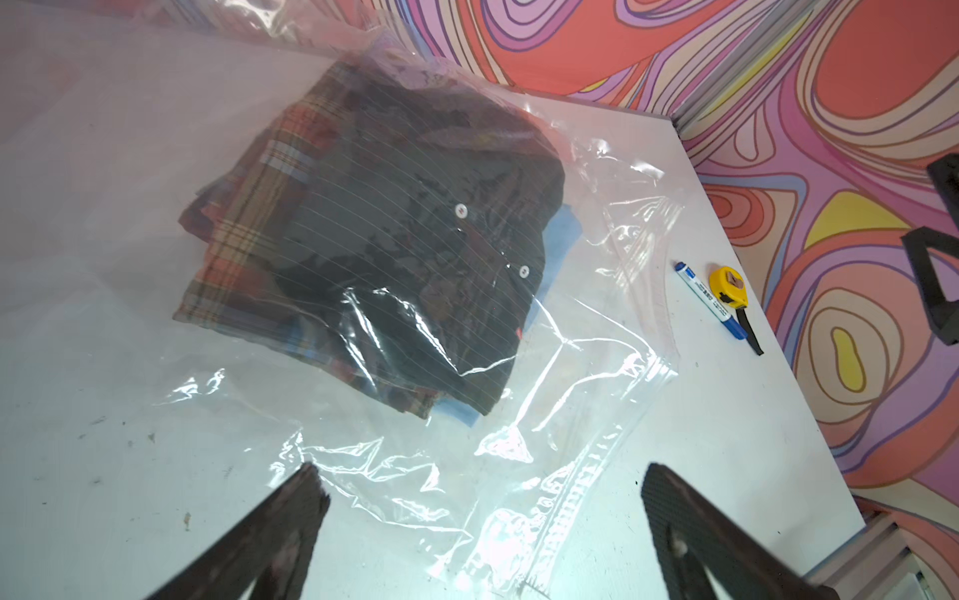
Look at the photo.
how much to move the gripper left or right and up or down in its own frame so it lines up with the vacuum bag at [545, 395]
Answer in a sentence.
In the gripper frame, pointing the fingers straight at the vacuum bag at [545, 395] calls for a shift of 0.072 metres right and 0.172 metres down.
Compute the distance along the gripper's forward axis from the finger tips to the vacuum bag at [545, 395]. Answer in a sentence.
Moving straight along its axis, the tool tip reaches the level of the vacuum bag at [545, 395] after 0.221 metres.
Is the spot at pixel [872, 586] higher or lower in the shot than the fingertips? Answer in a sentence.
In the shot, the spot at pixel [872, 586] appears lower than the fingertips.
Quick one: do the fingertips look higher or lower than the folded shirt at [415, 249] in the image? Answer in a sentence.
In the image, the fingertips appear lower than the folded shirt at [415, 249].
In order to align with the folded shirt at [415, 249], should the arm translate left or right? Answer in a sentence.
Horizontally, the folded shirt at [415, 249] is offset from the gripper to the left.
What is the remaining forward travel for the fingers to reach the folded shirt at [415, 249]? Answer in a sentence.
The along-axis distance from the fingertips to the folded shirt at [415, 249] works out to 0.184 metres.
